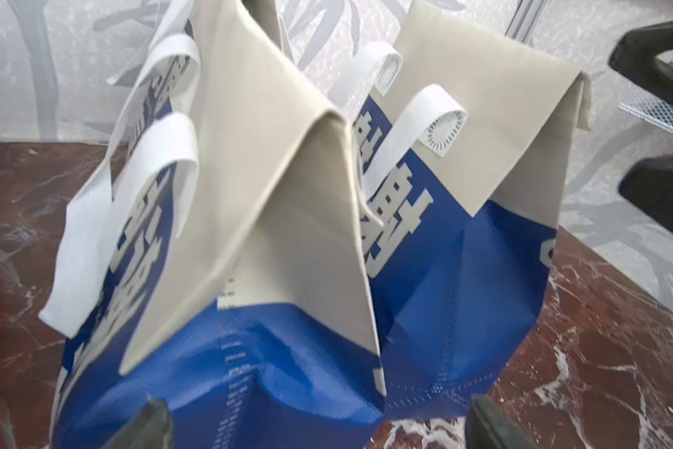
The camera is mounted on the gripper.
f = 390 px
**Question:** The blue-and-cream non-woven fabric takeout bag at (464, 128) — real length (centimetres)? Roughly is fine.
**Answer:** approx. 26 centimetres

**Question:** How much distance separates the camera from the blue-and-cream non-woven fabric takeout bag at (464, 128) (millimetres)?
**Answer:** approx. 215 millimetres

